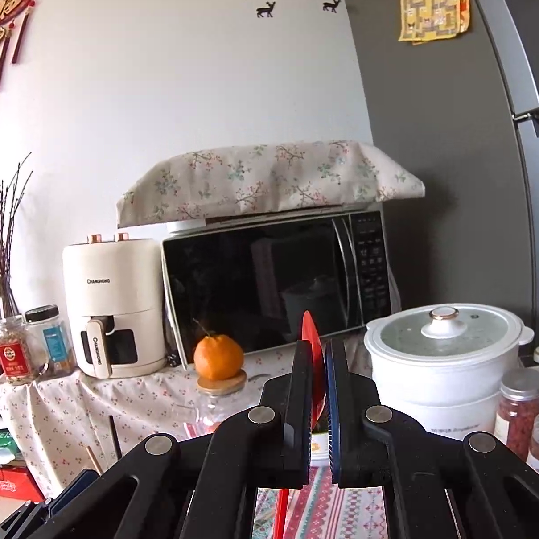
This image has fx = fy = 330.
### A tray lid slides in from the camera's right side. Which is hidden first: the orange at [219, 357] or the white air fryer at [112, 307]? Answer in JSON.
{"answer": "the orange"}

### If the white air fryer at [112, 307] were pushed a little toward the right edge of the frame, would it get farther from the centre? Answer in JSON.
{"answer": "no"}

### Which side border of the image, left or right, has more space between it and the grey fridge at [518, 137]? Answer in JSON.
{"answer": "left"}

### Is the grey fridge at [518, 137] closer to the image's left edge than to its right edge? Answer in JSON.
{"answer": "no"}

